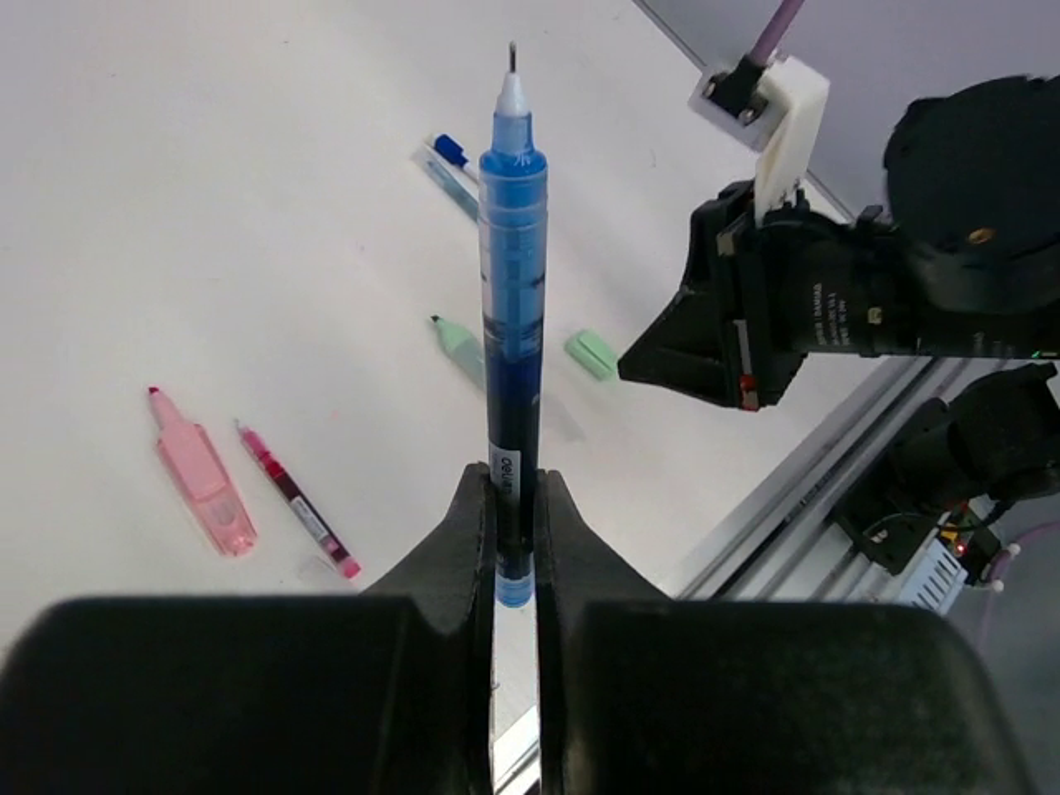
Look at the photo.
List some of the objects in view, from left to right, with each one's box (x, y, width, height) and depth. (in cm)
pink highlighter: [149, 386, 108, 170]; 37.4 cm
red pen: [235, 421, 126, 157]; 38.5 cm
green highlighter: [431, 315, 54, 76]; 46.9 cm
blue marker: [479, 43, 68, 565]; 8.7 cm

